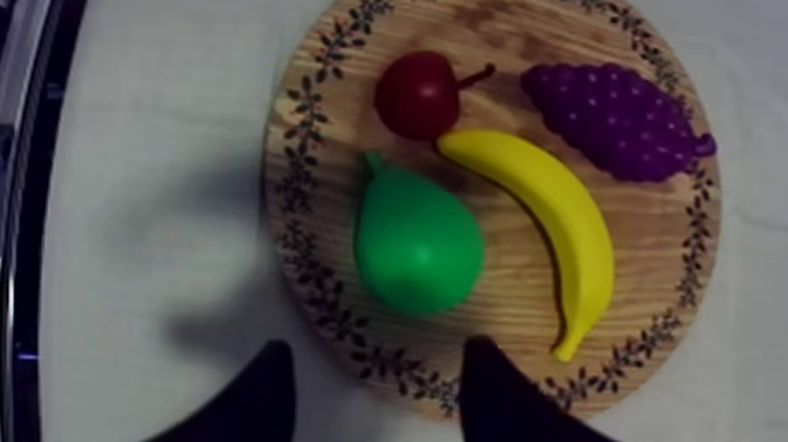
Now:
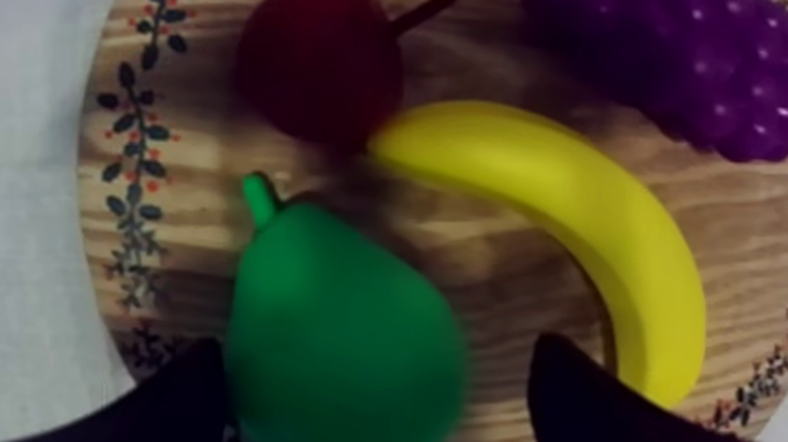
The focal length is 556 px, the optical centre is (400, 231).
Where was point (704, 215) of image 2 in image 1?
[619, 217]
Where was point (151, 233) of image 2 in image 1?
[309, 172]
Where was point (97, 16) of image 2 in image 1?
[286, 46]
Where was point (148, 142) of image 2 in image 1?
[314, 122]
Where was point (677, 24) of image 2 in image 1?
[603, 99]
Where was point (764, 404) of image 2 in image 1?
[662, 346]
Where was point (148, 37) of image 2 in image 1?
[321, 65]
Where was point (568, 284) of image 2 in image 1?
[534, 242]
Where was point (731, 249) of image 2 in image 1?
[636, 240]
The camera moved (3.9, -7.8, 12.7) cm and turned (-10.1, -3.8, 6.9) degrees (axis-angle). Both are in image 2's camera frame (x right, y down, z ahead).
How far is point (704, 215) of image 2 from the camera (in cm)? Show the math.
In image 1: (619, 217)
Lens distortion: too large to triangulate
Depth ≈ 18.6 cm
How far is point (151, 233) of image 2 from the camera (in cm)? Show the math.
In image 1: (309, 172)
Lens distortion: too large to triangulate
Depth ≈ 15.6 cm
